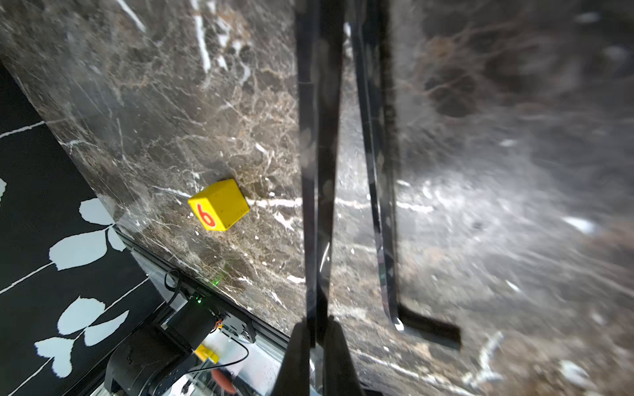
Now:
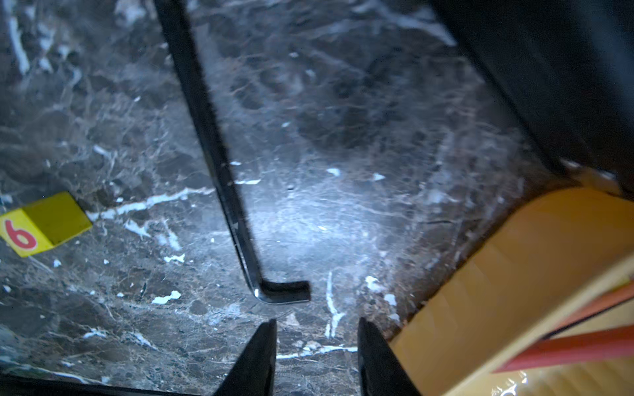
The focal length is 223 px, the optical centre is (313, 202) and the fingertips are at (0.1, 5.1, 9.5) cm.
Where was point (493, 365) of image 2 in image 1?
out of view
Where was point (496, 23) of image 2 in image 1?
out of view
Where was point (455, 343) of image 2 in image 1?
out of view
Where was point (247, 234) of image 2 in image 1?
[396, 259]
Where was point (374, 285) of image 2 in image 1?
[574, 374]
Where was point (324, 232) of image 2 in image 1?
[513, 291]
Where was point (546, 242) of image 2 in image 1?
out of view
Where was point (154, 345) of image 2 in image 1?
[284, 305]
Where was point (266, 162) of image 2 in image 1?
[450, 189]
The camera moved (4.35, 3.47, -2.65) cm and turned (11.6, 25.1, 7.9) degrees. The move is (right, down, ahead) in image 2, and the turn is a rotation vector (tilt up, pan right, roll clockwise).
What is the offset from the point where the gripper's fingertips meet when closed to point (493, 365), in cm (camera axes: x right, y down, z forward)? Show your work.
Match in image 1: out of view, so can't triangulate
Depth ≈ 11.3 cm
Right of the camera ≈ 9.2 cm
Down from the camera ≈ 7.8 cm
From the fingertips = (right, down, depth) - fingertips = (9.2, 7.8, 11.3) - (0.1, 5.1, 9.5) = (9.1, 2.7, 1.8) cm
Between the fingers? no
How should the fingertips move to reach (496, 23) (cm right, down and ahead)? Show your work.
Match in image 1: out of view, so can't triangulate
Depth ≈ 10.0 cm
Right of the camera ≈ 8.2 cm
Down from the camera ≈ -7.5 cm
From the fingertips = (right, down, depth) - fingertips = (8.2, -7.5, 10.0) - (0.1, 5.1, 9.5) = (8.1, -12.6, 0.5) cm
Between the fingers? no
